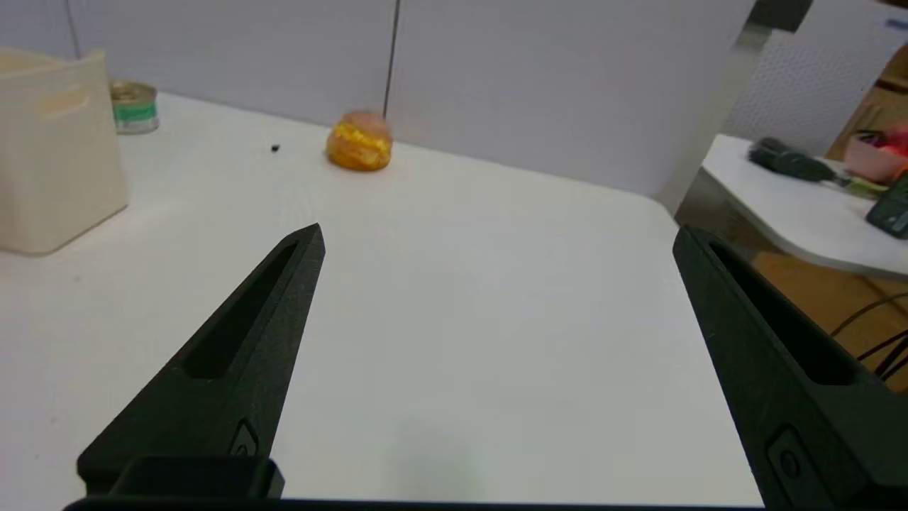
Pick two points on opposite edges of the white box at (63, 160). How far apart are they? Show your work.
Real span ≈ 12.8 cm
Edges: (63, 59), (63, 245)
Span in pixels = 245 - 59 = 186 px
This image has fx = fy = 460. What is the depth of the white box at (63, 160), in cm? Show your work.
Distance = focal length * real span / span in pixels = 460 * 12.8 / 186 = 31.7 cm
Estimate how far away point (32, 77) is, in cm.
27.0
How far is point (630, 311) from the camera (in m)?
0.410
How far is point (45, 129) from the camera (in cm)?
28.8
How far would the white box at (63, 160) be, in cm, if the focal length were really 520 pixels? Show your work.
Distance = focal length * real span / span in pixels = 520 * 12.8 / 186 = 35.8 cm
